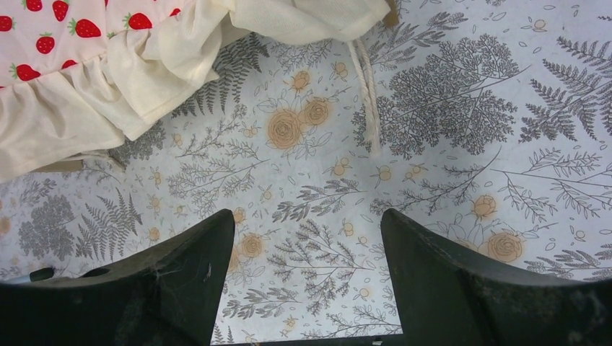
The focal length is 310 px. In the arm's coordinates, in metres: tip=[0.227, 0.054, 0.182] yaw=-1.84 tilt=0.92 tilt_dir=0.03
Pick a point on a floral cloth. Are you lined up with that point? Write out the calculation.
Floral cloth: pixel (491, 167)
Where the gripper would land if lowered straight down: (373, 191)
Offset right in the picture ≈ 0.104 m
Offset up in the picture ≈ 0.024 m
Picture right, in the arm's axes = (cos(yaw), sin(yaw)) = (cos(-1.84), sin(-1.84)) = (-0.266, -0.964)
Picture up, in the arm's axes = (-sin(yaw), cos(yaw)) = (0.964, -0.266)
Move = offset right * picture right + offset up * picture up = 0.104 * (-0.266, -0.964) + 0.024 * (0.964, -0.266) = (-0.005, -0.107) m
New position = tip + move = (0.227, 0.054) + (-0.005, -0.107) = (0.222, -0.053) m
Length of the move = sqrt((-0.005)^2 + (-0.107)^2) = 0.107 m
Lined up (within 0.02 m)? 0.107 >= 0.02, so no
